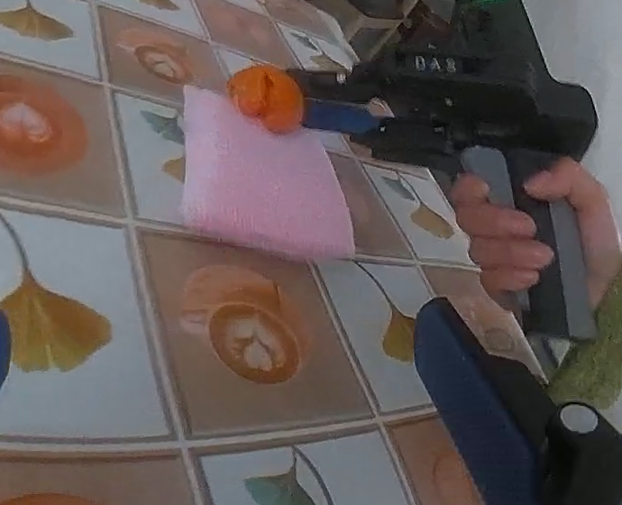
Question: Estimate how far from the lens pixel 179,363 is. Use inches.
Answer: 7.7

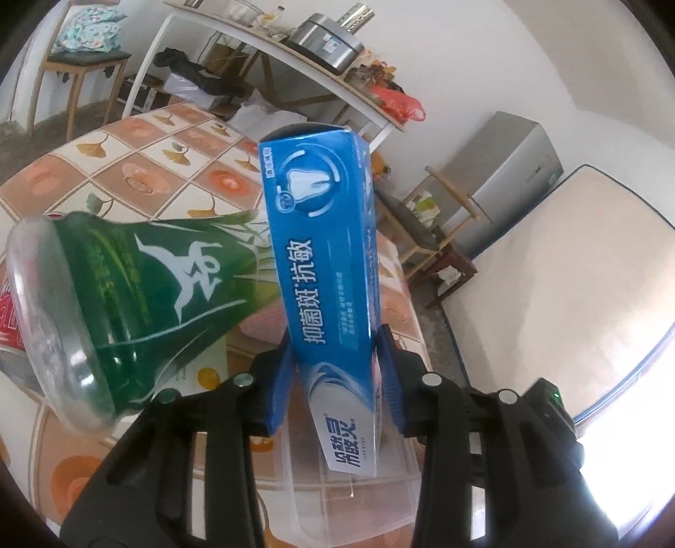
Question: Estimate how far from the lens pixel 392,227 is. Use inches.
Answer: 62.4

